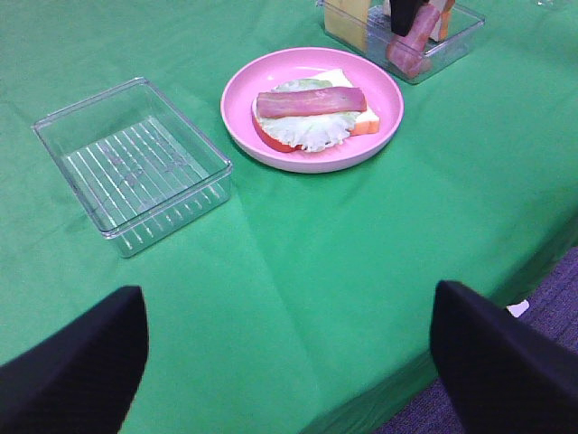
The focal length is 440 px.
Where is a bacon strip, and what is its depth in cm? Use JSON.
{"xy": [340, 99], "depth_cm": 51.3}
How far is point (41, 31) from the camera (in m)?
0.69
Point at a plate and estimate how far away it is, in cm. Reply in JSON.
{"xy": [275, 68], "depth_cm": 57.8}
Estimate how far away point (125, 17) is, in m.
0.71
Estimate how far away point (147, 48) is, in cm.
65.3
